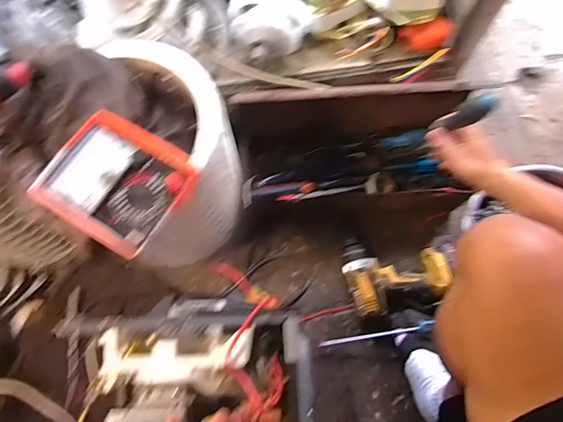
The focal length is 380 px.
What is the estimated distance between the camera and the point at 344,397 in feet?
2.447

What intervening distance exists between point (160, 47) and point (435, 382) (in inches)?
27.74

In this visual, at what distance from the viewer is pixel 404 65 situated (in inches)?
28.98

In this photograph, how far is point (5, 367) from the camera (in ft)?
2.387

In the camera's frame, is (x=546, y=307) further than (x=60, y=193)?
No

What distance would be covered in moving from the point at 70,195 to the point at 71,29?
0.388m

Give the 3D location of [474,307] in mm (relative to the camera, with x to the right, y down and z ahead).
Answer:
(210, 105, 420)

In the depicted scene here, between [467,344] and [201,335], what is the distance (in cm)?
30.2

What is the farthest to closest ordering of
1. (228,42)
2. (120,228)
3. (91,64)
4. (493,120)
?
(493,120)
(228,42)
(91,64)
(120,228)

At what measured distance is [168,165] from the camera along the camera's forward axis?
0.465m

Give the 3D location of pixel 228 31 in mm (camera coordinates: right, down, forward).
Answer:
(-103, -345, 723)

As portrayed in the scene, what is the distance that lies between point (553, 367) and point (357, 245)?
0.439 metres

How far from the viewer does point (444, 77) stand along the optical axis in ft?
2.525

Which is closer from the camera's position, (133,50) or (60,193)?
(60,193)

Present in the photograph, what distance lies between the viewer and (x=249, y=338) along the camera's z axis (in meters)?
0.364

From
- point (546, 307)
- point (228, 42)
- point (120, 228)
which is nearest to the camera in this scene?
point (546, 307)

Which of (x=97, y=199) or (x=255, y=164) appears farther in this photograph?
(x=255, y=164)

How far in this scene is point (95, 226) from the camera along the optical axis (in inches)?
16.91

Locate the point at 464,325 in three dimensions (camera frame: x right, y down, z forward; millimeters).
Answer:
(208, 131, 439)

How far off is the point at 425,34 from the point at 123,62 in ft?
1.823

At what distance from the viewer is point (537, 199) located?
0.502 metres

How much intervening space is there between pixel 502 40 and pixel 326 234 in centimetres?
75.1

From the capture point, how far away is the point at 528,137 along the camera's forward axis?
941 mm
